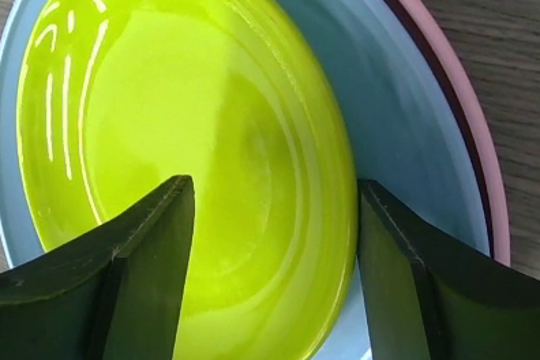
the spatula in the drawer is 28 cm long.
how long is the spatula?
28 cm
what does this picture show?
a close-up of a gripper with its two dark fingers on either side of the rim of a lime green dish, which is stacked on other colourful dishes.
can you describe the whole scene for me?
a shiny lime green plate or shallow dish sits on top of a larger blue one, with dark red and pink rims showing underneath. two dark gripper fingers reach in from the bottom, one over the inside of the green dish and the other just outside its rim. the stack rests on a grey-brown surface that looks like wood grain.
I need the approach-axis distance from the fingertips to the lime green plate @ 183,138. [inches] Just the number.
1
